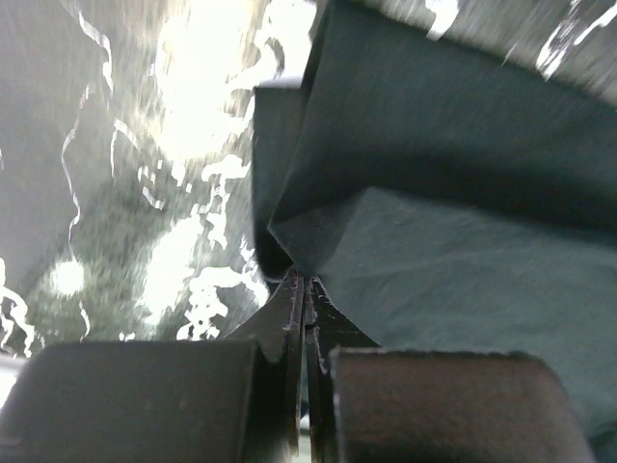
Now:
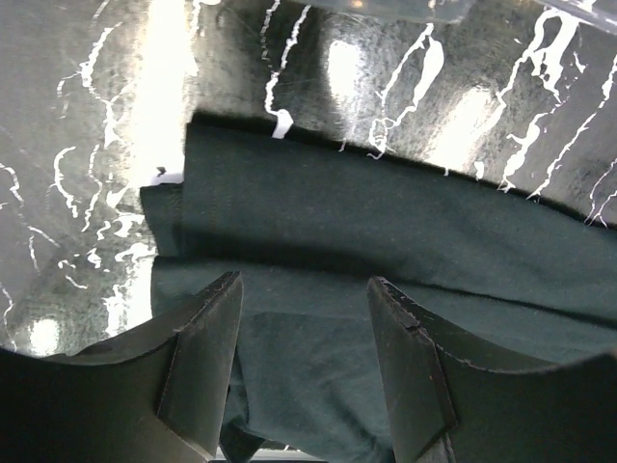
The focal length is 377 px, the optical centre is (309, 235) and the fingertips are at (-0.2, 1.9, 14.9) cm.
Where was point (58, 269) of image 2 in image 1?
[136, 181]
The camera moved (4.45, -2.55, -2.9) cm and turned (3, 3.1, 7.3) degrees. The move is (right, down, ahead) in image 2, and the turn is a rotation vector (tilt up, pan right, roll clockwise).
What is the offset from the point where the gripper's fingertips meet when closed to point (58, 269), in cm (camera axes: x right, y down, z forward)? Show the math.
In image 1: (136, 181)
Lens distortion: small
With the camera's turn undone = (136, 181) rotated by (-3, -3.1, -7.3) degrees = (107, 224)
Parallax in x = 107 − 58 = 49 px
Pixels from centre = 107 − 309 = -202 px
Depth = (focal length × move right − pixels from centre × move ahead) ÷ parallax = (377 × 4.45 − (-202) × (-2.9)) ÷ 49 = (1677.65 − 585.8) ÷ 49 = 1091.85 ÷ 49 = 22.3 cm
Right of the camera ≈ -15.1 cm
Down from the camera ≈ 2.1 cm
Offset = (right, down, depth) − fingertips = (-15.1, 2.1, 22.3) − (-0.2, 1.9, 14.9) = (-14.9, 0.2, 7.4) cm
Between the fingers? no
